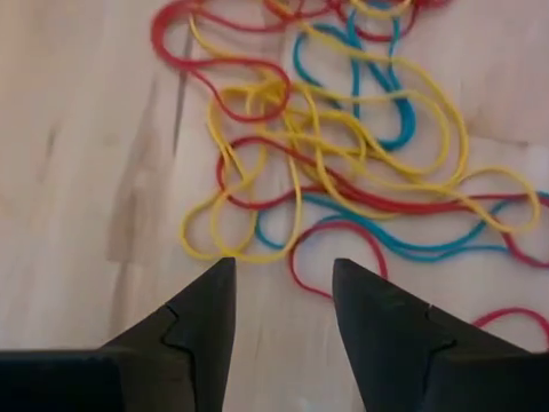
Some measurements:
When you look at this photo, can you tell me which of the two, the spot at column 475, row 46 or the spot at column 291, row 251, is positioned farther away from the camera that took it? The farther one is the spot at column 475, row 46.
What is the depth value of the spot at column 352, row 315 (mm)? Roughly is fine. Its depth is about 91 millimetres.
Is the spot at column 15, row 270 less than 400 millimetres from the camera? yes
Distance from the spot at column 10, row 223 to the spot at column 15, row 270 (mm)? Roughly is fine. About 20 millimetres.
how far is it the spot at column 475, row 46 to the spot at column 175, row 82
(in mm) Roughly is fine. About 145 millimetres, straight-line.
What depth would a depth sensor at the camera report for the spot at column 175, row 82 (mm)? Roughly is fine. Roughly 167 millimetres from the viewpoint.
Camera-to-spot at column 10, row 223 range (mm)? Roughly is fine. Roughly 149 millimetres.
